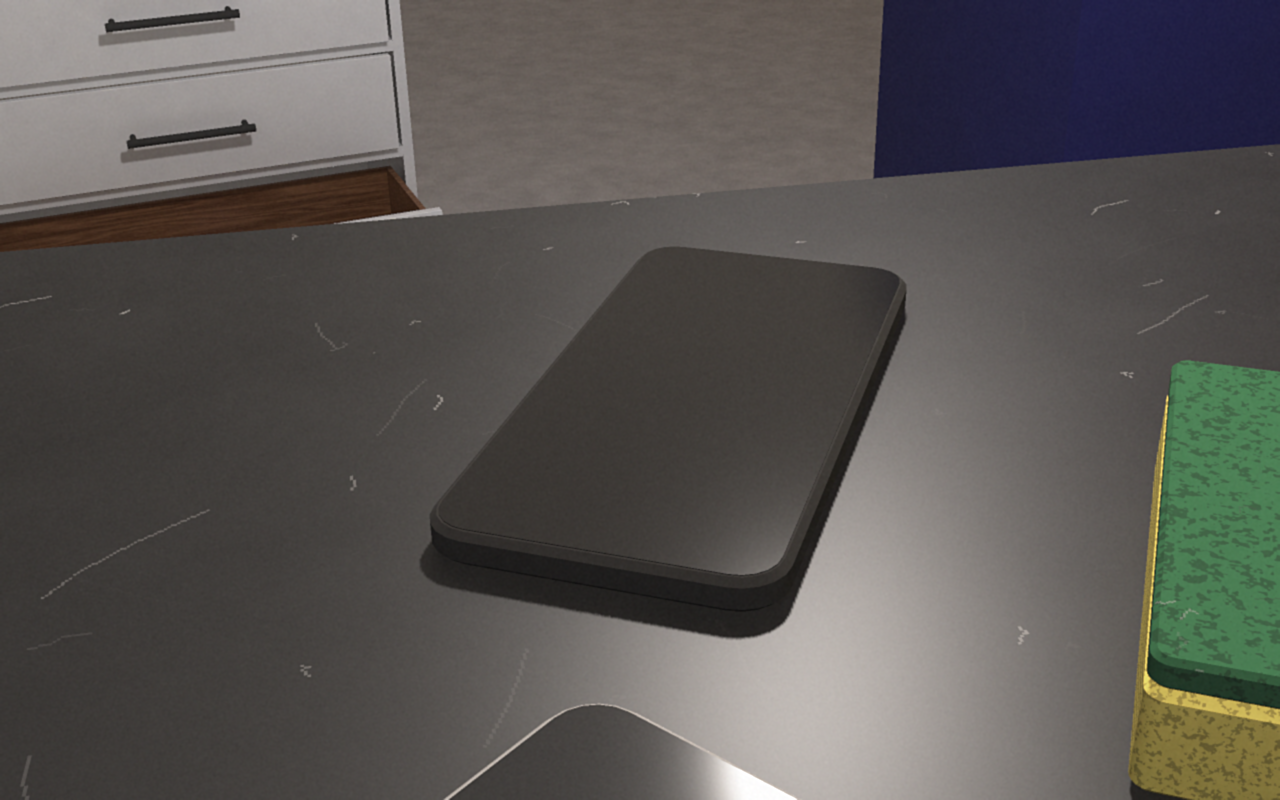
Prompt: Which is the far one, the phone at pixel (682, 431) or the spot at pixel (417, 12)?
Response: the spot at pixel (417, 12)

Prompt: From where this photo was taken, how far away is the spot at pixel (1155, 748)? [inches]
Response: 9.3 inches

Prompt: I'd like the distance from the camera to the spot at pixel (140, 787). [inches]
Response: 9.8 inches

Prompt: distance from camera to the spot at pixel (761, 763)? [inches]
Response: 9.9 inches

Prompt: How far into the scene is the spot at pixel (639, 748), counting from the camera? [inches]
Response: 9.5 inches

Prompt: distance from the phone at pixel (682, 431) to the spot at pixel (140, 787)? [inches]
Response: 5.4 inches

